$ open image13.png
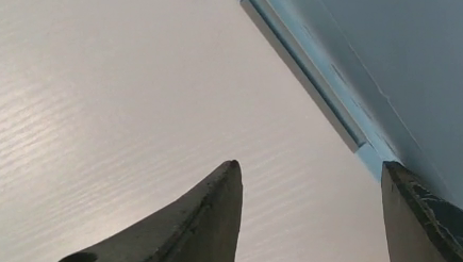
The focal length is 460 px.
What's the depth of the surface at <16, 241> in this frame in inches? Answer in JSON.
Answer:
{"result_in": 9.0}
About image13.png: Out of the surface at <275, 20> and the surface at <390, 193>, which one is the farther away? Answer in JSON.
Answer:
{"result": "surface at <275, 20>"}
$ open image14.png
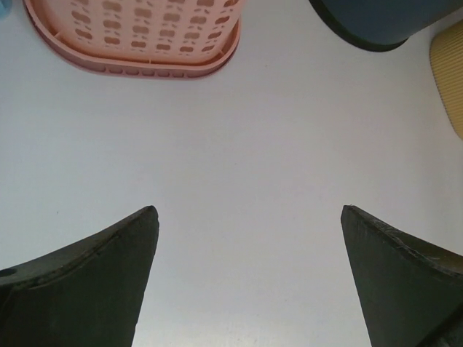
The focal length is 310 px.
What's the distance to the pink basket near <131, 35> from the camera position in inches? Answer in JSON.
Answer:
{"result_in": 10.8}
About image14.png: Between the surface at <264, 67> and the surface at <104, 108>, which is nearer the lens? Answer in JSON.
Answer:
{"result": "surface at <104, 108>"}
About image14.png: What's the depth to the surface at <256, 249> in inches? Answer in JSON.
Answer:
{"result_in": 13.7}
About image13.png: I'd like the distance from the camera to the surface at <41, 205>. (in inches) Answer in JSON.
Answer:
{"result_in": 8.8}
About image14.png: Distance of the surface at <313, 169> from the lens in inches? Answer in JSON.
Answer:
{"result_in": 15.2}
